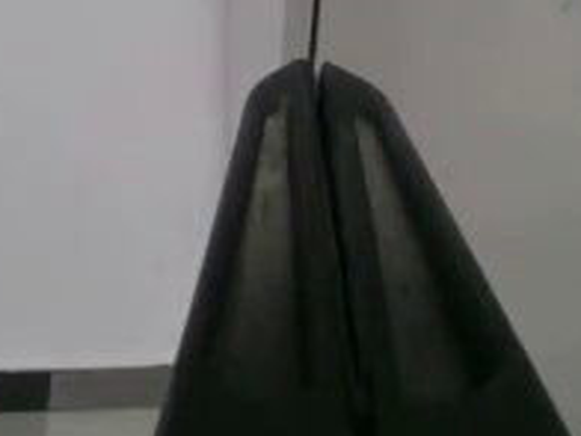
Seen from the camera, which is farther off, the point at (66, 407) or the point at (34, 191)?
The point at (66, 407).
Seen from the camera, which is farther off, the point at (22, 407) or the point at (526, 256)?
The point at (22, 407).
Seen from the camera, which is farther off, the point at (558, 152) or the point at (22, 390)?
The point at (22, 390).
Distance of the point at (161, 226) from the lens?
About 614 mm.
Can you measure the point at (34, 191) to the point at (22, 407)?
About 241 mm.
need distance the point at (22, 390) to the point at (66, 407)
About 39 mm.
